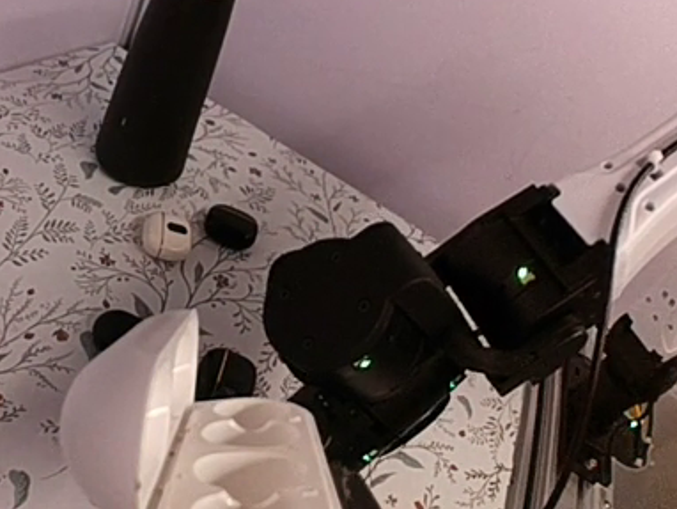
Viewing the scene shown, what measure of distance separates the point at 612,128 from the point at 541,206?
0.46 metres

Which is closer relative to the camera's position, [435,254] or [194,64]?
[435,254]

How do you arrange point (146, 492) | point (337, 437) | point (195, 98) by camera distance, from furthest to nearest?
point (195, 98)
point (337, 437)
point (146, 492)

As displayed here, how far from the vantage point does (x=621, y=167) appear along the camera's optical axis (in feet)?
1.01

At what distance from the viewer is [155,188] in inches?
23.51

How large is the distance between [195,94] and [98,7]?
328mm

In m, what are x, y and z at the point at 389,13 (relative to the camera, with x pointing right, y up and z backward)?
(0.070, 0.301, -0.721)

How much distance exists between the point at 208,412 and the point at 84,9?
77.9 cm

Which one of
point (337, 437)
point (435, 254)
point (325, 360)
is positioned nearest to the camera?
point (325, 360)

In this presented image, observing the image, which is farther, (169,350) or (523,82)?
(523,82)

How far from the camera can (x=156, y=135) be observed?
21.71 inches

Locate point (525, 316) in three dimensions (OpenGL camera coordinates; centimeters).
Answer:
(9.0, -3.1, -28.3)

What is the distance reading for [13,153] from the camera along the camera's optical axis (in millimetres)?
528

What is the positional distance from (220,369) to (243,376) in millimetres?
19

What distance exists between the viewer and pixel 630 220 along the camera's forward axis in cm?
29.0

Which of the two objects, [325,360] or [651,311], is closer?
[325,360]

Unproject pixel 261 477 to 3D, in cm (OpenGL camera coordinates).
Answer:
(-1.0, -3.0, -7.7)

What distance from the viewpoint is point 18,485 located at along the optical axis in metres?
0.31

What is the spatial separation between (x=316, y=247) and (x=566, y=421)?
47.6 cm

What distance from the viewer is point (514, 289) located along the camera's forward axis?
0.952 ft

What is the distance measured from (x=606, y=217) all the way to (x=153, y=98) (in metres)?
0.41

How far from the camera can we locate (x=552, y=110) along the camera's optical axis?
0.71 m

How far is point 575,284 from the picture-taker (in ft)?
0.93
